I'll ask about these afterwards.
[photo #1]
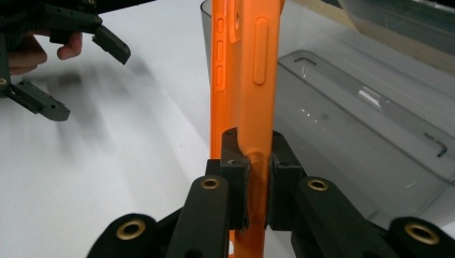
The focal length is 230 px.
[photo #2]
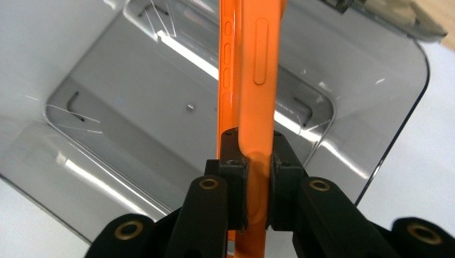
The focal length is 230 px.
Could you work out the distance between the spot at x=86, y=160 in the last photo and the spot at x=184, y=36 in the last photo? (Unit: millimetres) around 143 millimetres
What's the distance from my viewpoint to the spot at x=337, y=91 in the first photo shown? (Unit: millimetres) around 273 millimetres
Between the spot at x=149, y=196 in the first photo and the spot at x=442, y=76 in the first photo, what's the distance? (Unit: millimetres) around 356 millimetres
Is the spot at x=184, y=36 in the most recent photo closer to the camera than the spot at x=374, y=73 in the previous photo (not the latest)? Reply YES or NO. YES
